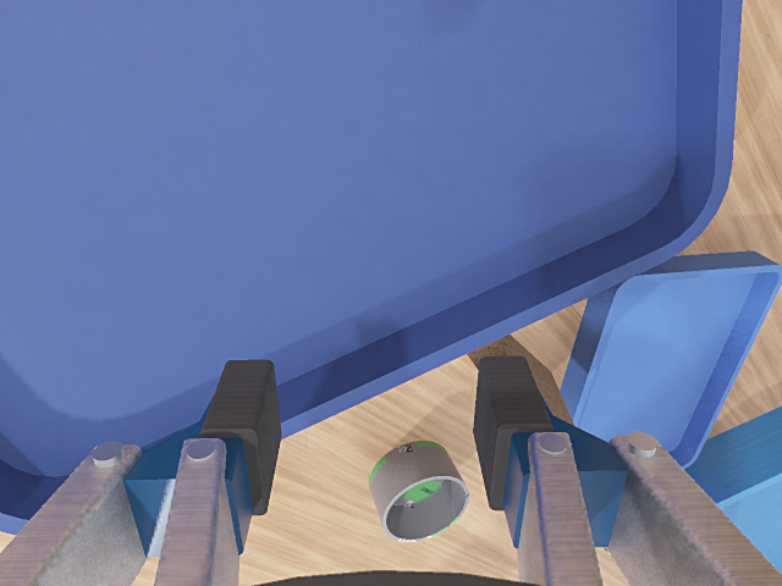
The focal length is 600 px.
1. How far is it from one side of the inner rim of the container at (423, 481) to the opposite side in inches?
1.3 inches
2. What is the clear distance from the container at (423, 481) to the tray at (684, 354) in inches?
1.8 inches
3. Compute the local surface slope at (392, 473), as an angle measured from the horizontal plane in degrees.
89 deg
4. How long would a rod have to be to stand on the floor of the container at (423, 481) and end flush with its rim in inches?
0.7 inches
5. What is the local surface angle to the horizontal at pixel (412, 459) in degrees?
89 deg
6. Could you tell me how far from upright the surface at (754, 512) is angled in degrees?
90 deg
